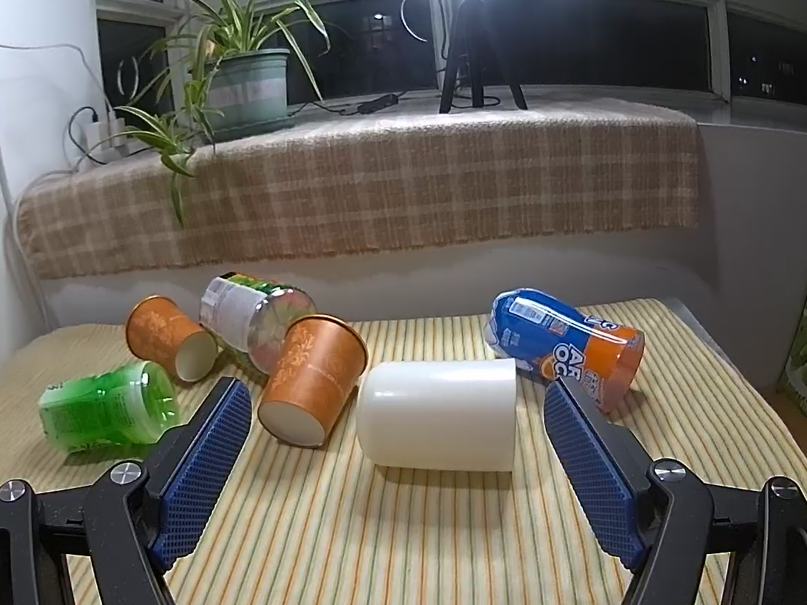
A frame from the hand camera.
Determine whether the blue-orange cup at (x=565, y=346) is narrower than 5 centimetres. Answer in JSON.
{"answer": false}
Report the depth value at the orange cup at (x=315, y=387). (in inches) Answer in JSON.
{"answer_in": 11.4}
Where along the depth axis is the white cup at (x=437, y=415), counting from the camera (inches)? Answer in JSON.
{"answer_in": 9.5}
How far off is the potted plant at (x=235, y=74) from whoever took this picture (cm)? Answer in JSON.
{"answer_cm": 52.5}
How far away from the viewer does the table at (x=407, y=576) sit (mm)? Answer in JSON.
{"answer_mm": 198}
